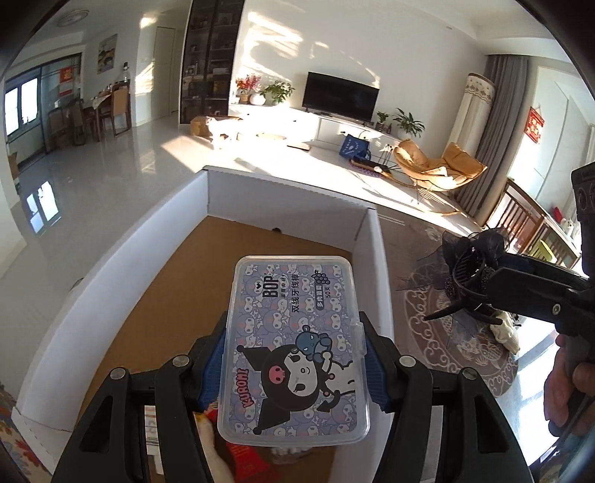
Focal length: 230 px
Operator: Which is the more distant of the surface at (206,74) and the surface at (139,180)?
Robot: The surface at (206,74).
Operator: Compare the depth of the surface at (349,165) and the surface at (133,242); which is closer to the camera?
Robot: The surface at (133,242).
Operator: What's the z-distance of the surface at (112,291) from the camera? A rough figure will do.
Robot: 0.2m.
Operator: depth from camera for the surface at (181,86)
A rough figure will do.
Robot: 2.3m.
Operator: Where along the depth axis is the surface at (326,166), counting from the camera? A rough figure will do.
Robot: 2.2m.
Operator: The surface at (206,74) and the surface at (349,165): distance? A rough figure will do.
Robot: 2.3m.
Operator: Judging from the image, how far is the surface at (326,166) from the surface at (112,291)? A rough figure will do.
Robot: 2.2m.
